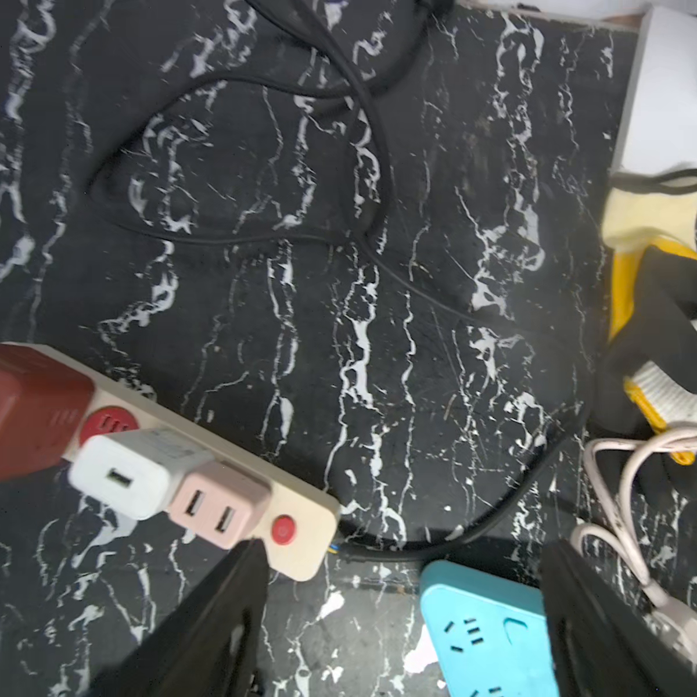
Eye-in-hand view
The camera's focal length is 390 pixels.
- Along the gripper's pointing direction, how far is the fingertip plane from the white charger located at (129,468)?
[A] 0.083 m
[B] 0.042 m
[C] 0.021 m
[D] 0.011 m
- A
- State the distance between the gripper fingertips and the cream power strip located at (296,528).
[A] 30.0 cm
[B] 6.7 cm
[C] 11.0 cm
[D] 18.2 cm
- D
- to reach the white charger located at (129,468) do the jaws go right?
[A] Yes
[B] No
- B
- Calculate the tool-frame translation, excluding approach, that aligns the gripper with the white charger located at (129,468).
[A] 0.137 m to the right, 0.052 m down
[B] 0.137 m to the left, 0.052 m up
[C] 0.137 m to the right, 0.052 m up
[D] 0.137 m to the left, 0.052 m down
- D
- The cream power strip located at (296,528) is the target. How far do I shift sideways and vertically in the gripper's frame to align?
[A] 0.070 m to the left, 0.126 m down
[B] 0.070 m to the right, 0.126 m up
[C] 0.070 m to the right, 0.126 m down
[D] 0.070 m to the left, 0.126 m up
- A
